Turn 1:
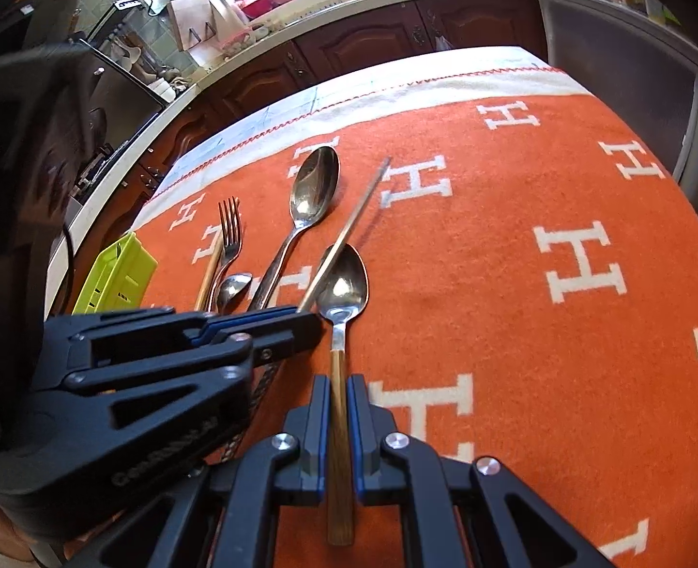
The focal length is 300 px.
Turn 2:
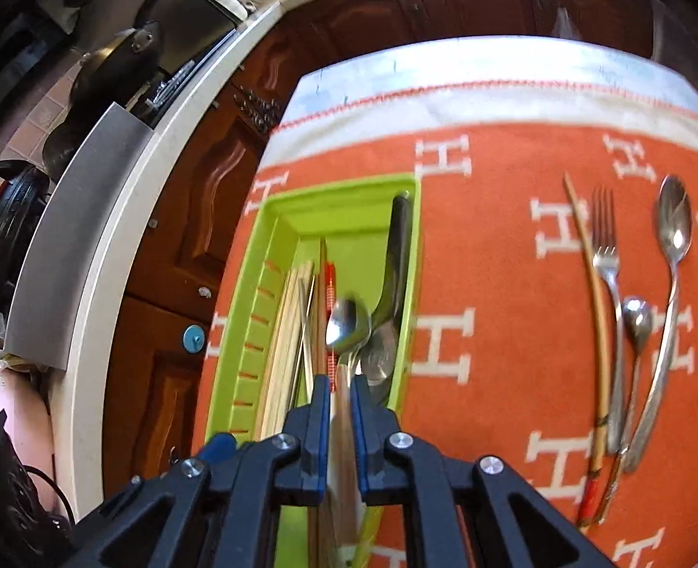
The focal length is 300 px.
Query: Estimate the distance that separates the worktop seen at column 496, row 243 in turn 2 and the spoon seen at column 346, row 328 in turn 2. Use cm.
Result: 11.0
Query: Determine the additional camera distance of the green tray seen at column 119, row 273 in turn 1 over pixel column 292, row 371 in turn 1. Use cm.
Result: 8.4
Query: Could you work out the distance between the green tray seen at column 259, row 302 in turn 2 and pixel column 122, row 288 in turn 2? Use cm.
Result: 18.4
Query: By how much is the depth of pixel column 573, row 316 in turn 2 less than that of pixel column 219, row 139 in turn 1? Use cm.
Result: 30.4
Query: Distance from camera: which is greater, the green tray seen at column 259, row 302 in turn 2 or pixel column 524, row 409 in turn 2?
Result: green tray seen at column 259, row 302 in turn 2
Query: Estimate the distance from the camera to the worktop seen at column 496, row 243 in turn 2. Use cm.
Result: 17.4
